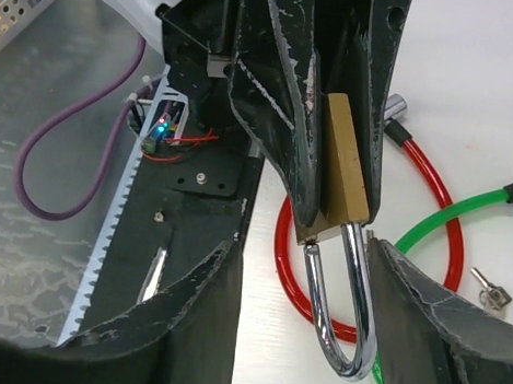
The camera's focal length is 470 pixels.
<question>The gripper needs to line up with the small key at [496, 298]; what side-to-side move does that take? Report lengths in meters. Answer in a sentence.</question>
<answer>Centering the tool tip on the small key at [496, 298] calls for a sideways translation of 0.159 m right.</answer>
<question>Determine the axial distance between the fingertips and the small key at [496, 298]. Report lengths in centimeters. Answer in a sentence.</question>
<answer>Projected onto the approach axis, the distance from the fingertips to the small key at [496, 298] comes to 10.5 cm.</answer>
